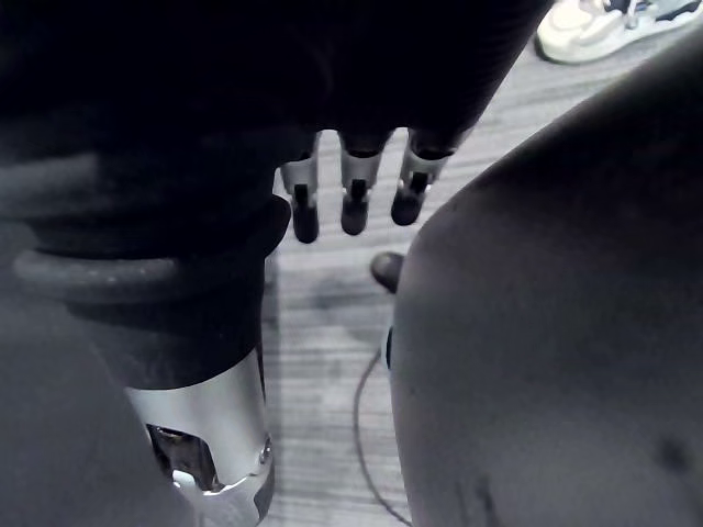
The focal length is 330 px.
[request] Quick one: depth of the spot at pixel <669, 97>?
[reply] About 0.093 m.
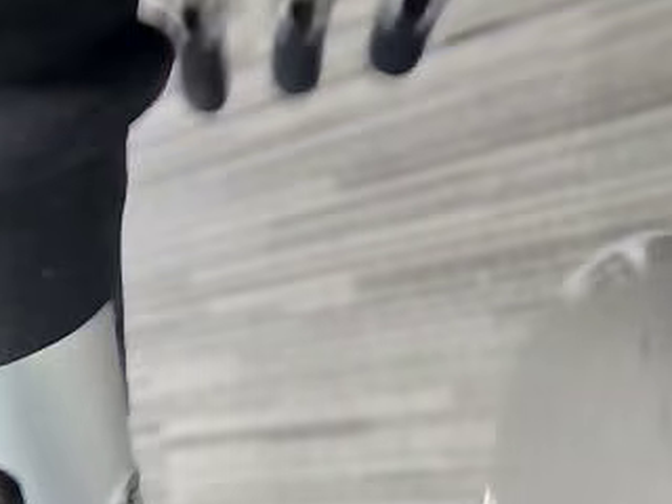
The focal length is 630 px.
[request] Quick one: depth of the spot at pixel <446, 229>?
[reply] About 0.604 m.
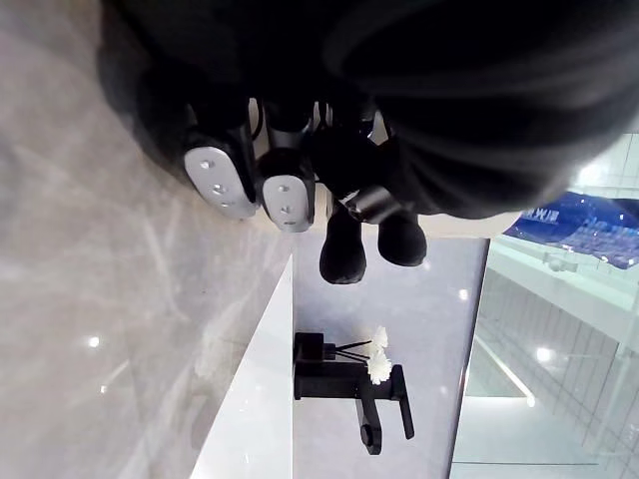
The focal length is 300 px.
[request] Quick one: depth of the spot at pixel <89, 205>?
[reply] About 0.061 m.
